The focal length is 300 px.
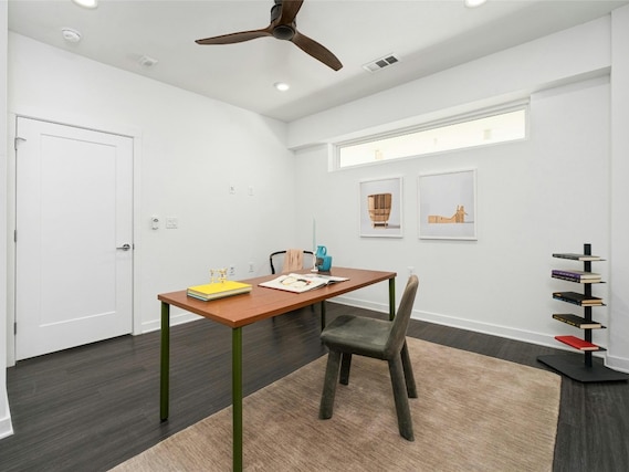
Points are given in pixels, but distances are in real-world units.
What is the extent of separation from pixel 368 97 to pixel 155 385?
12.3ft

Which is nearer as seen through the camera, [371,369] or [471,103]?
[371,369]

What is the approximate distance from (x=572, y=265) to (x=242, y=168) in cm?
381

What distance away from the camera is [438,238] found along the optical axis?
138 inches

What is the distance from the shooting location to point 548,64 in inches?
105

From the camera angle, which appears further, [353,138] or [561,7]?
[353,138]

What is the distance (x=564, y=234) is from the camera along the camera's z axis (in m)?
2.77

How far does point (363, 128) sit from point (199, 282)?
2831 millimetres

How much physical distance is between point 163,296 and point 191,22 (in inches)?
85.1

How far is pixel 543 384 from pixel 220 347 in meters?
2.57

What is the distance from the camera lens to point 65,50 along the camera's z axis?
2717 millimetres

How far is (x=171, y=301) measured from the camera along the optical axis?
160 centimetres

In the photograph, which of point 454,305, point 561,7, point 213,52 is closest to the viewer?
point 561,7

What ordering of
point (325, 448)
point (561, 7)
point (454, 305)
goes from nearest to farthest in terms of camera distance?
point (325, 448)
point (561, 7)
point (454, 305)

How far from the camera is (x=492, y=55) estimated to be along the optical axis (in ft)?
9.66

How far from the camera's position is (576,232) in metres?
2.72

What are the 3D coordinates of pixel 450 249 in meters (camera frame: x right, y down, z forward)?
(1.52, 0.15, 3.43)

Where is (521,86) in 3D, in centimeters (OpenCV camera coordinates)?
(188, -136, 280)

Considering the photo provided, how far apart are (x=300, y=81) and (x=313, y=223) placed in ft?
6.61

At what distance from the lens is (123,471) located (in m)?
1.36

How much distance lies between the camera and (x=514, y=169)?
3.01 metres

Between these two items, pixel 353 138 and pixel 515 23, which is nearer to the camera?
pixel 515 23

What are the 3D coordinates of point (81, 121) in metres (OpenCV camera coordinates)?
(-2.20, -1.08, 2.81)
